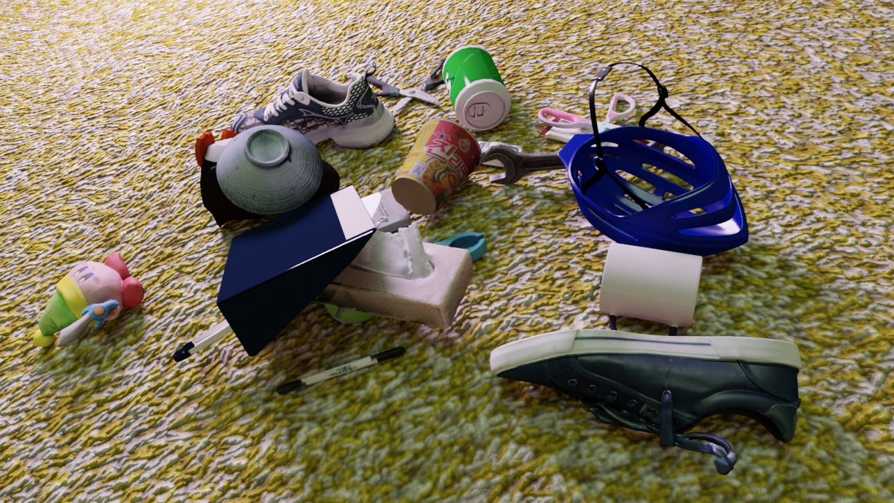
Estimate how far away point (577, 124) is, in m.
0.958
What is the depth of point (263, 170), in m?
0.790
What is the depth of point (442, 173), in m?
0.832
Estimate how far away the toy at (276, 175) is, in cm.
91.3
